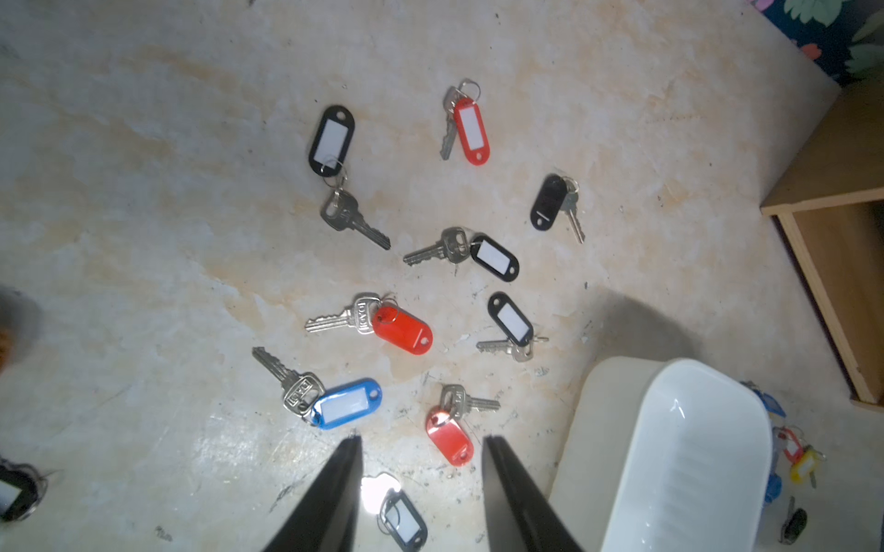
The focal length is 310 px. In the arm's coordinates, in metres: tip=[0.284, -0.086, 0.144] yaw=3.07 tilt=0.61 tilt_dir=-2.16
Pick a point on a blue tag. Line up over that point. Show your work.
Blue tag: pixel (351, 401)
Where the gripper would land: (371, 362)
Error right in the image: about -0.013 m
Error up in the image: about -0.024 m
Image right, in the arm's axes = (cos(yaw), sin(yaw)) = (cos(3.07), sin(3.07)) = (-0.997, 0.072)
Image up, in the arm's axes = (-sin(yaw), cos(yaw)) = (-0.072, -0.997)
Move = error right * image right + error up * image up = -0.013 * (-0.997, 0.072) + (-0.024) * (-0.072, -0.997) = (0.015, 0.023) m
Target = tip + move = (0.284, -0.086) + (0.015, 0.023) = (0.299, -0.063) m
Distance to move = sqrt(0.015^2 + 0.023^2) = 0.027 m
Already lined up (within 0.02 m)? 0.027 >= 0.02, so no
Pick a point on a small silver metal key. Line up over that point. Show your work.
Small silver metal key: pixel (345, 217)
Where the gripper would land: (371, 362)
Error right in the image: about -0.019 m
Error up in the image: about 0.095 m
Image right, in the arm's axes = (cos(yaw), sin(yaw)) = (cos(3.07), sin(3.07)) = (-0.997, 0.072)
Image up, in the arm's axes = (-sin(yaw), cos(yaw)) = (-0.072, -0.997)
Move = error right * image right + error up * image up = -0.019 * (-0.997, 0.072) + 0.095 * (-0.072, -0.997) = (0.012, -0.096) m
Target = tip + move = (0.284, -0.086) + (0.012, -0.096) = (0.296, -0.182) m
Distance to move = sqrt(0.012^2 + (-0.096)^2) = 0.097 m
Already lined up (within 0.02 m)? 0.097 >= 0.02, so no
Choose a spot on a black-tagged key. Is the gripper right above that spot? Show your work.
Black-tagged key: pixel (504, 311)
Where the gripper would land: (371, 362)
Error right in the image: about 0.107 m
Error up in the image: about 0.032 m
Image right, in the arm's axes = (cos(yaw), sin(yaw)) = (cos(3.07), sin(3.07)) = (-0.997, 0.072)
Image up, in the arm's axes = (-sin(yaw), cos(yaw)) = (-0.072, -0.997)
Move = error right * image right + error up * image up = 0.107 * (-0.997, 0.072) + 0.032 * (-0.072, -0.997) = (-0.109, -0.024) m
Target = tip + move = (0.284, -0.086) + (-0.109, -0.024) = (0.175, -0.110) m
Distance to move = sqrt((-0.109)^2 + (-0.024)^2) = 0.112 m
Lined up (within 0.02 m)? 0.112 >= 0.02, so no
